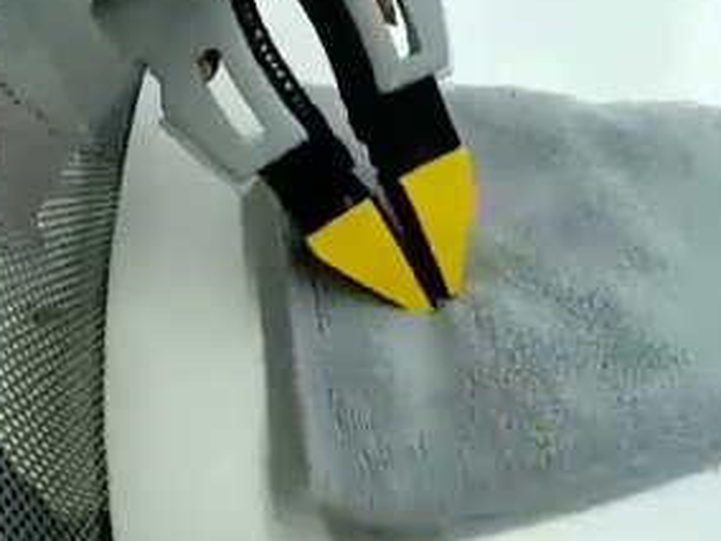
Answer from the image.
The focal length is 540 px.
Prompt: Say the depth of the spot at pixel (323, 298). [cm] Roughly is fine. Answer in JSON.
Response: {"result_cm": 17}

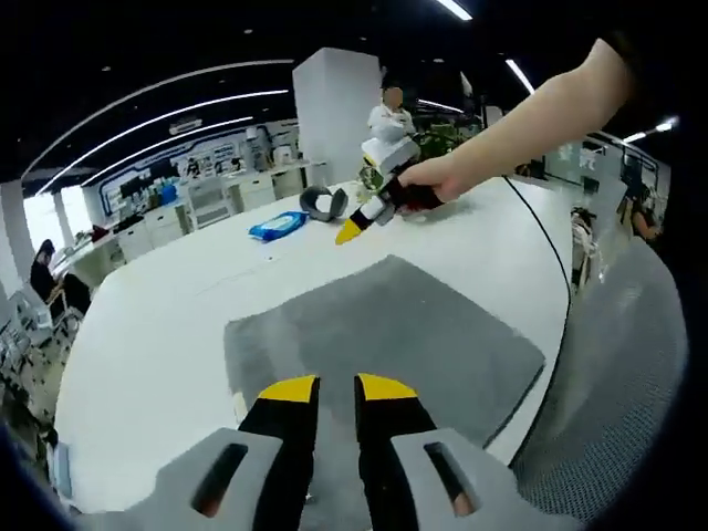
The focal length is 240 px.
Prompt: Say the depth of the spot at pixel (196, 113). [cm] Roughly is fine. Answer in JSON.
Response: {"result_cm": 386}

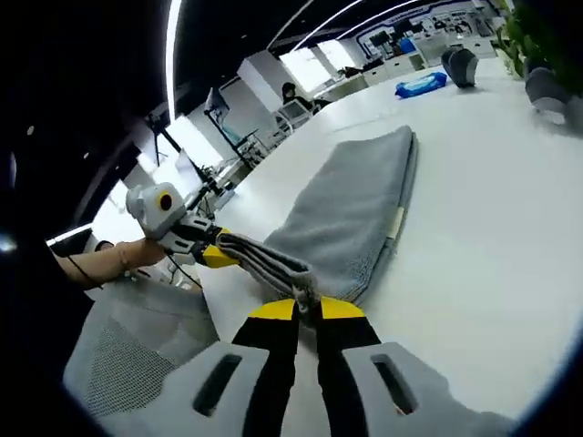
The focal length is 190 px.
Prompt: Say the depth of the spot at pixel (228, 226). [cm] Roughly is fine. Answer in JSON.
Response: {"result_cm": 54}

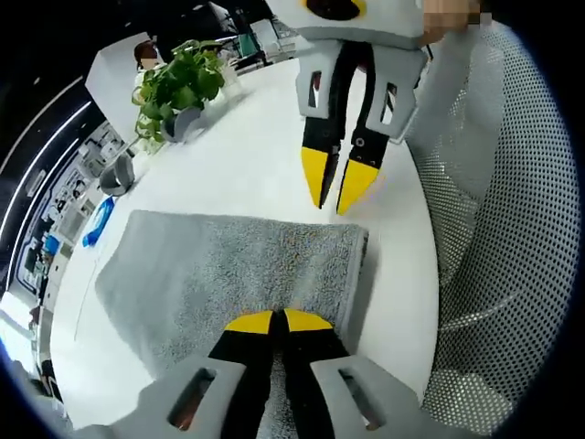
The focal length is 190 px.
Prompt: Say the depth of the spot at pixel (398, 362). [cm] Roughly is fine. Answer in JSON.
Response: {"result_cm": 8}

